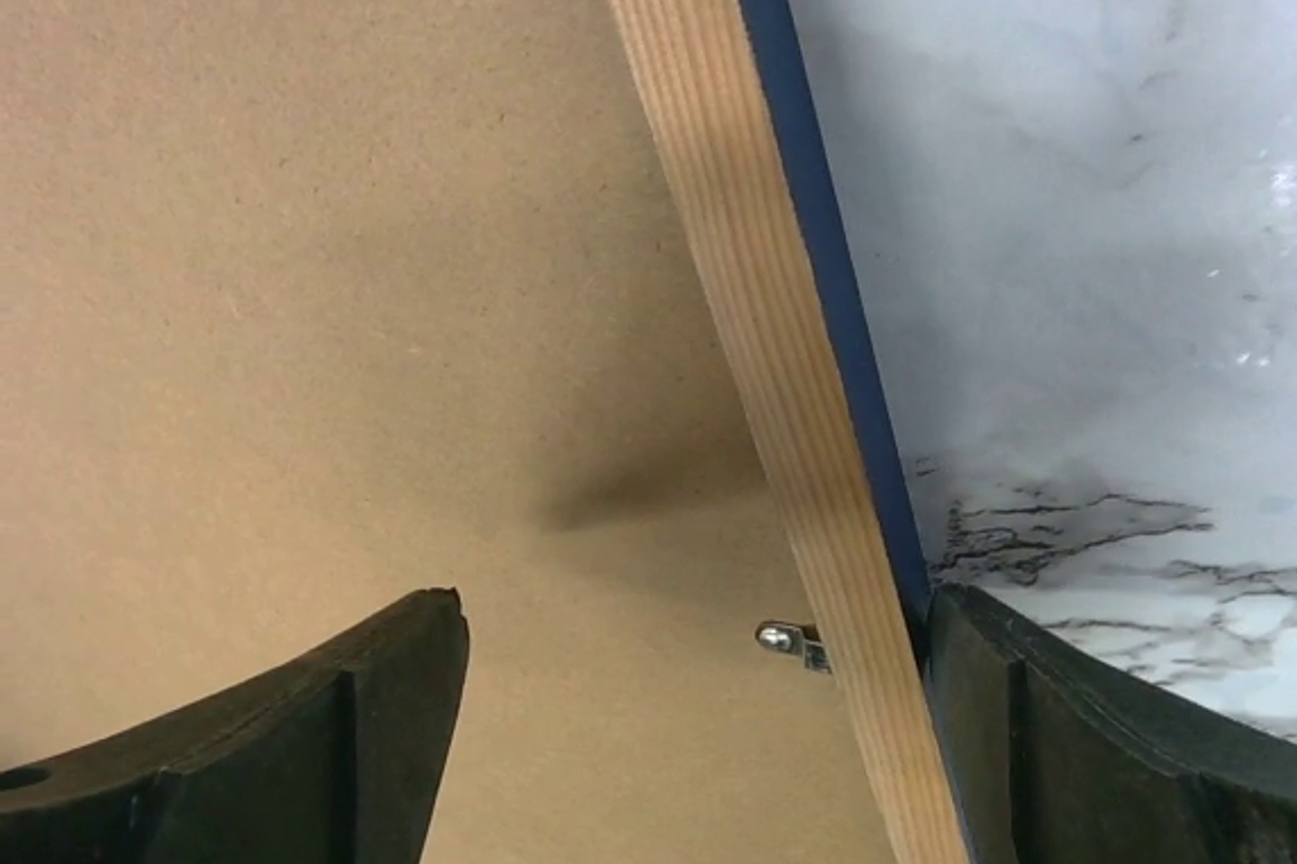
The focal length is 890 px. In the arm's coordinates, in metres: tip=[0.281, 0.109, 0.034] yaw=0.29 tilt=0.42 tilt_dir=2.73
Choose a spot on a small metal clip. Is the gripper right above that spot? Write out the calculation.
Small metal clip: pixel (783, 638)
Going straight down, the gripper lands at: (720, 559)
Offset right in the picture ≈ 0.012 m
Offset up in the picture ≈ -0.015 m
Picture right, in the arm's axes = (cos(yaw), sin(yaw)) = (cos(0.29), sin(0.29)) = (0.958, 0.286)
Picture up, in the arm's axes = (-sin(yaw), cos(yaw)) = (-0.286, 0.958)
Move = offset right × picture right + offset up × picture up = 0.012 × (0.958, 0.286) + (-0.015) × (-0.286, 0.958) = (0.016, -0.011) m
New position = tip + move = (0.281, 0.109) + (0.016, -0.011) = (0.297, 0.098) m
Distance to move = √(0.016² + (-0.011)²) = 0.019 m
Lined up (within 0.02 m)? 0.019 < 0.02, so yes
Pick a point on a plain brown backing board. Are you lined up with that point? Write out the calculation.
Plain brown backing board: pixel (354, 320)
Going straight down, the gripper lands at: (720, 559)
Offset right in the picture ≈ -0.067 m
Offset up in the picture ≈ 0.038 m
Picture right, in the arm's axes = (cos(yaw), sin(yaw)) = (cos(0.29), sin(0.29)) = (0.958, 0.286)
Picture up, in the arm's axes = (-sin(yaw), cos(yaw)) = (-0.286, 0.958)
Move = offset right × picture right + offset up × picture up = -0.067 × (0.958, 0.286) + 0.038 × (-0.286, 0.958) = (-0.075, 0.017) m
New position = tip + move = (0.281, 0.109) + (-0.075, 0.017) = (0.206, 0.126) m
Distance to move = √((-0.075)² + 0.017²) = 0.077 m
Lined up (within 0.02 m)? 0.077 ≥ 0.02, so no
